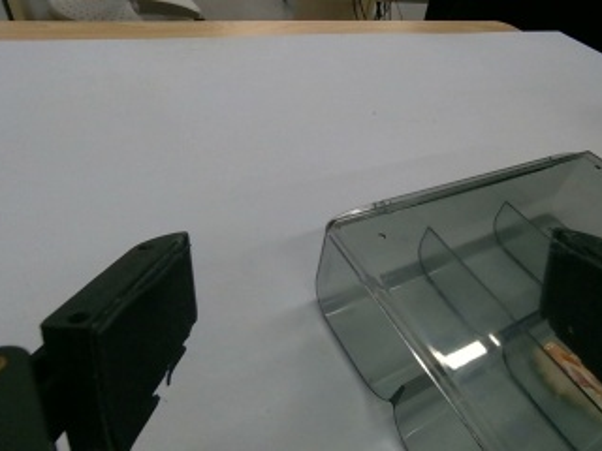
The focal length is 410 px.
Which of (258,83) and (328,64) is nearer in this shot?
(258,83)

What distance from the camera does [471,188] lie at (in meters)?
0.197

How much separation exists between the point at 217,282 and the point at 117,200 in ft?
0.248

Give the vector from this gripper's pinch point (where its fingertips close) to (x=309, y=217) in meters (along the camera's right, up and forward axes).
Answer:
(-0.012, 0.012, 0.116)

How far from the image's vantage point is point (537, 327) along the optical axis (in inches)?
7.59

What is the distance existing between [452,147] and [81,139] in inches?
9.93

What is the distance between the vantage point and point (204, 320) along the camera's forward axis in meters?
0.175

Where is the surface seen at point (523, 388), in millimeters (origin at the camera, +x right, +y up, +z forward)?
(96, -70, 169)

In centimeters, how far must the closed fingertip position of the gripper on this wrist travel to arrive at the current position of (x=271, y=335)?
7.8

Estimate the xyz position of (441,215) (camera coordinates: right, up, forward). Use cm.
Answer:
(7.0, 0.5, 20.1)

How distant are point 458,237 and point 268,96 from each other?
0.598 feet

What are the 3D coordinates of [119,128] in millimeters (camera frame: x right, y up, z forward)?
(-114, 61, 263)

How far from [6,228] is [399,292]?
0.613 feet

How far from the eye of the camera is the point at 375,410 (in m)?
0.155

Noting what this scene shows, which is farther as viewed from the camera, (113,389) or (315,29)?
(315,29)

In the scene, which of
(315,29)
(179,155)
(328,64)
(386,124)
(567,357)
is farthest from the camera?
(315,29)

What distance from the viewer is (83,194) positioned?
0.218 metres

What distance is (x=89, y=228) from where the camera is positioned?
0.665ft

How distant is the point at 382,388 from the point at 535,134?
28.8 cm

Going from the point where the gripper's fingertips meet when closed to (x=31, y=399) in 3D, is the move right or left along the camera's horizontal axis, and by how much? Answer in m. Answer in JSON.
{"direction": "left", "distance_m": 0.052}

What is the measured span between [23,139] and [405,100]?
279 mm

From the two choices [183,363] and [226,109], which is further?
[226,109]

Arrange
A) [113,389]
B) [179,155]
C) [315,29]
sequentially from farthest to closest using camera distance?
[315,29], [179,155], [113,389]

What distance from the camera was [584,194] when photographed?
0.237 metres

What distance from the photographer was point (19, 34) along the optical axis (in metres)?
0.367

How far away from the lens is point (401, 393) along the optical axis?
149 mm

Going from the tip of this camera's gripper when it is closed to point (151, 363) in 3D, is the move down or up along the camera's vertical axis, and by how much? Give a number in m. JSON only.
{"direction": "down", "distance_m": 0.018}
